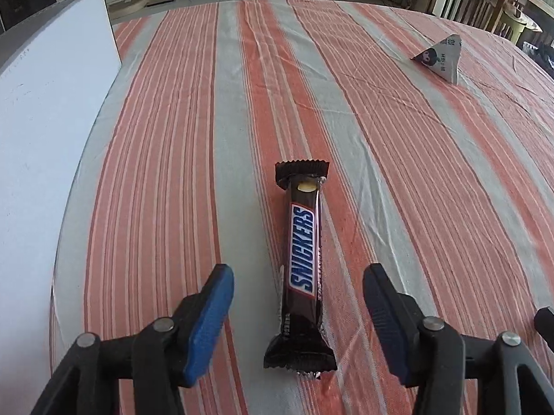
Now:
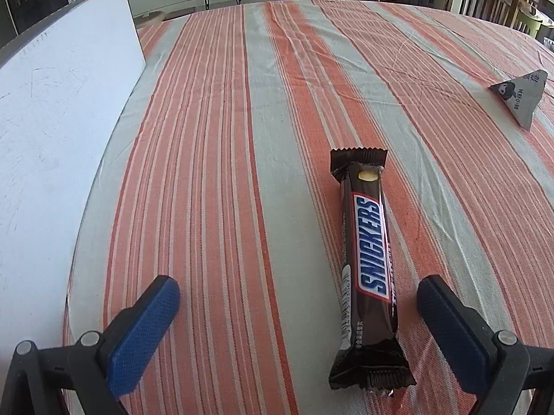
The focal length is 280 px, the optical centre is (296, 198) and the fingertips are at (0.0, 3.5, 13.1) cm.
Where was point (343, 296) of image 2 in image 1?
[279, 290]
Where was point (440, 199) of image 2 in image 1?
[379, 206]
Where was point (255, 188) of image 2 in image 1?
[212, 196]
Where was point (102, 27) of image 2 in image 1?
[80, 36]
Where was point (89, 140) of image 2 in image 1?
[68, 146]
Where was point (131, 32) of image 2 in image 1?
[107, 35]
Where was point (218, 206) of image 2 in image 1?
[179, 213]
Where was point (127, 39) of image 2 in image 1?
[104, 43]
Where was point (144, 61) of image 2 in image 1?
[119, 62]
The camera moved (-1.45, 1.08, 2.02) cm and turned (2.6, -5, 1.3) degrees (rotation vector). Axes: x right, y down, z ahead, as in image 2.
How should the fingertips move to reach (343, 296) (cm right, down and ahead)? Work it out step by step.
Match in image 1: (279, 290)
Lens distortion: small
With the camera's turn undone = (279, 290) rotated by (-2.6, 5, -1.3) degrees = (306, 304)
Shift in x = 306 - 343 = -37 px
Pixels from centre = 306 - 296 = 10 px
Depth = (focal length · move right - pixels from centre · move ahead) / shift = (280 · (-1.45) - 10 · 2.02) / (-37) = (-406 - 20.2) / (-37) = -426.2 / (-37) = 11.5 cm
Right of the camera ≈ 2.0 cm
Down from the camera ≈ 4.2 cm
Offset = (right, down, depth) - fingertips = (2.0, 4.2, 11.5) - (0.0, 3.5, 13.1) = (2.0, 0.7, -1.6) cm
Between the fingers? maybe
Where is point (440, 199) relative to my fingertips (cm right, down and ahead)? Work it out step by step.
Match in image 1: (379, 206)
Lens distortion: too large to triangulate
Depth by eye ≈ 14.0 cm
Right of the camera ≈ 8.0 cm
Down from the camera ≈ 0.0 cm
Offset = (right, down, depth) - fingertips = (8.0, 0.0, 14.0) - (0.0, 3.5, 13.1) = (8.0, -3.5, 0.9) cm
Between the fingers? no
